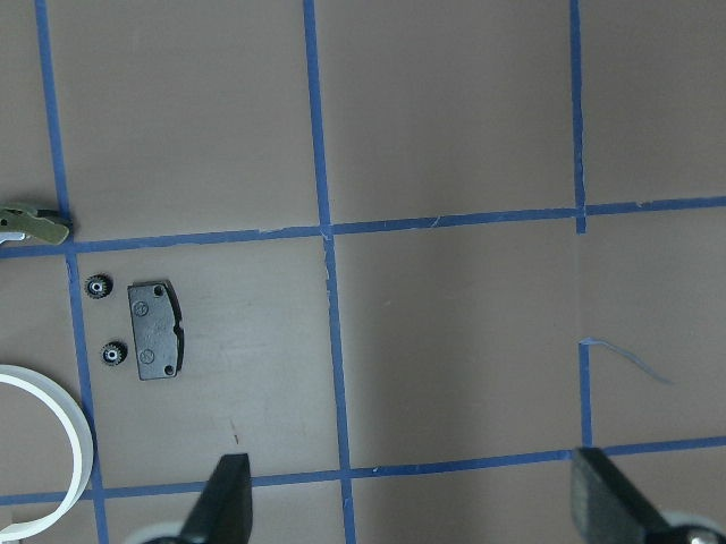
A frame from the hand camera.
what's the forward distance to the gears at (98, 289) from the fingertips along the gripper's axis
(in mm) around 331 millimeters
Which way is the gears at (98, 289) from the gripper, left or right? left
